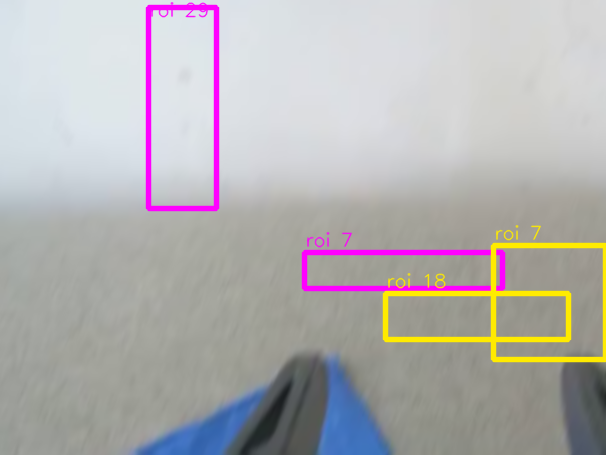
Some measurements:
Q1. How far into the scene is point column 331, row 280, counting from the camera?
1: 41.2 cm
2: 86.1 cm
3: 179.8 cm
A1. 1

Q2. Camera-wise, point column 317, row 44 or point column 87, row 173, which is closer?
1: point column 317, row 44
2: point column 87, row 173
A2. 1

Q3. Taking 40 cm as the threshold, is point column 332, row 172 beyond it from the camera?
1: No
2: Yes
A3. 2

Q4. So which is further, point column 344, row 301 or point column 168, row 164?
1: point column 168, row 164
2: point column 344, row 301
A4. 1

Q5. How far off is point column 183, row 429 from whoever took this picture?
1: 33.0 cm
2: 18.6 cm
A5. 1

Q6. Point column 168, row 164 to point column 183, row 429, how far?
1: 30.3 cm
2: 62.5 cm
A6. 1

